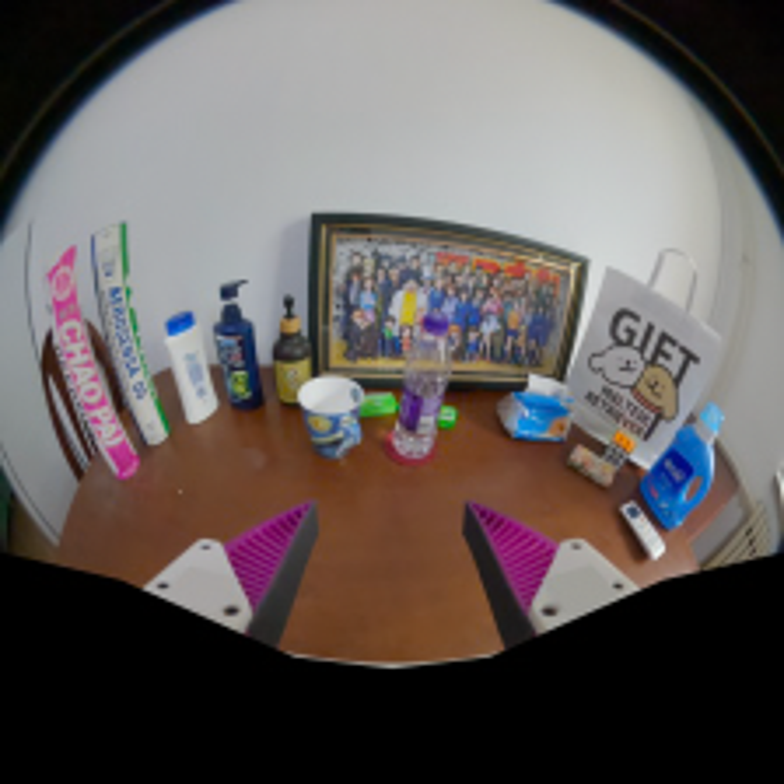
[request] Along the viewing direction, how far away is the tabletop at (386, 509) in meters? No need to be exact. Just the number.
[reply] 0.40
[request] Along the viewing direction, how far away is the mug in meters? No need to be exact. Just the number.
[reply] 0.39
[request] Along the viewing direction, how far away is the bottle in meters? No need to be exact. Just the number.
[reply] 0.41
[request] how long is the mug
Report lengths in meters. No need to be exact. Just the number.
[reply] 0.12
